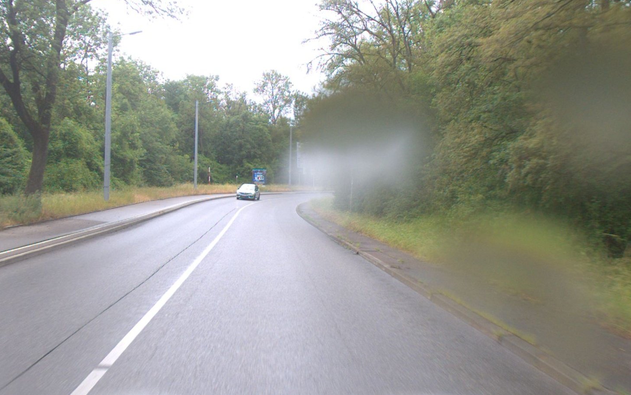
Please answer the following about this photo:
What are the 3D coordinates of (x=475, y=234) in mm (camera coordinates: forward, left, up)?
(19492, -4396, -974)

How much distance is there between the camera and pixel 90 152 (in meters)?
45.5

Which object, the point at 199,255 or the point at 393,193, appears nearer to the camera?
the point at 199,255

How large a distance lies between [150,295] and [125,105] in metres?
63.2

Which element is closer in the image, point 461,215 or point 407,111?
point 461,215

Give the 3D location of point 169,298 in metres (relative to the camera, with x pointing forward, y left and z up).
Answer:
(9.96, 2.08, -1.38)

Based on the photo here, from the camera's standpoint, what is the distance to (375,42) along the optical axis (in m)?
36.0

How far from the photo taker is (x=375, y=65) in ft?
115

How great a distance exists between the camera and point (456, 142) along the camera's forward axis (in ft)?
61.4

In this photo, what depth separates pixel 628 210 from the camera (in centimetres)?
1640

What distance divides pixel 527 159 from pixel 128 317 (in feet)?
31.5

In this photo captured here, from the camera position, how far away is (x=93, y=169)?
4587 cm

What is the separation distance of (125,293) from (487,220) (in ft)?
34.8

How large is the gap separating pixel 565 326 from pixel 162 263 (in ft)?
29.6

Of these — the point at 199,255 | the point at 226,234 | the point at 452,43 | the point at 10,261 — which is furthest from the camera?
the point at 226,234

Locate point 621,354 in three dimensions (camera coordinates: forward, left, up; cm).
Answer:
(664, -282, -138)

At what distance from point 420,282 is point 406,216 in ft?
60.7

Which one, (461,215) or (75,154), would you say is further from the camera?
(75,154)

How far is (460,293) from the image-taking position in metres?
10.5

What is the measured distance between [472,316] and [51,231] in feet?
51.6

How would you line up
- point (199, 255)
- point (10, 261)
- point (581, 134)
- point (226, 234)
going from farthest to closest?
point (226, 234) → point (199, 255) → point (581, 134) → point (10, 261)

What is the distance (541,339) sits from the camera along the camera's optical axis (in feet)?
24.1

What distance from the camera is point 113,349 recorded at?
673 centimetres
